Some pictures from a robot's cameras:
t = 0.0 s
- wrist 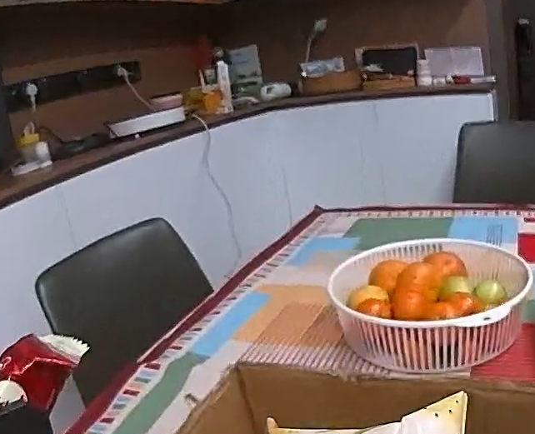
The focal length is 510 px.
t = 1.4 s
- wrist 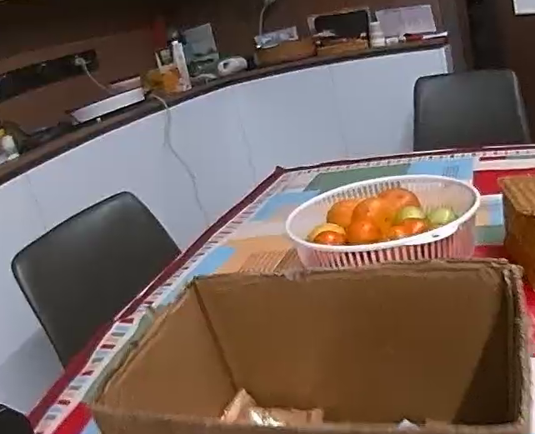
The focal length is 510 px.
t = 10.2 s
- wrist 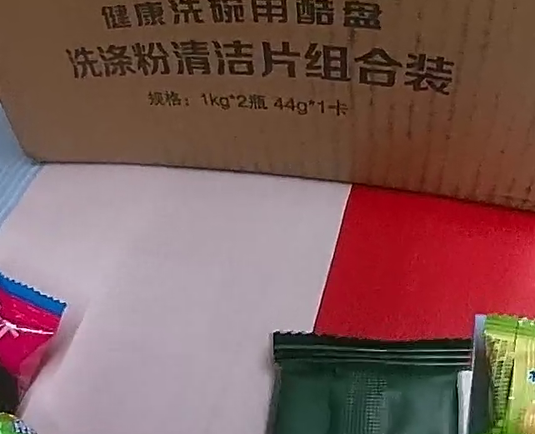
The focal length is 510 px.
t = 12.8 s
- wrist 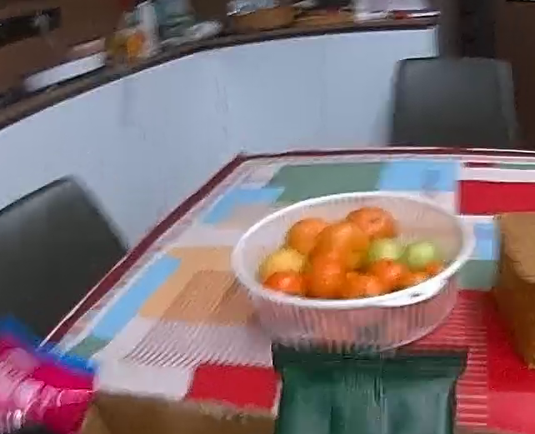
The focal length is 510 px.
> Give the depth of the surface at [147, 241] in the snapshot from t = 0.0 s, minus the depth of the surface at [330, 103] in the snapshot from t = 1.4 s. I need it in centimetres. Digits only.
-98.8
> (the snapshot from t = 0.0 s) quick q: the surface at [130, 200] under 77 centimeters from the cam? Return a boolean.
false
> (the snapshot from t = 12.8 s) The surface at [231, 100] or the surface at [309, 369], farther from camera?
surface at [231, 100]
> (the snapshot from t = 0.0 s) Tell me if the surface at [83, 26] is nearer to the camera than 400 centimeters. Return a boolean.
true
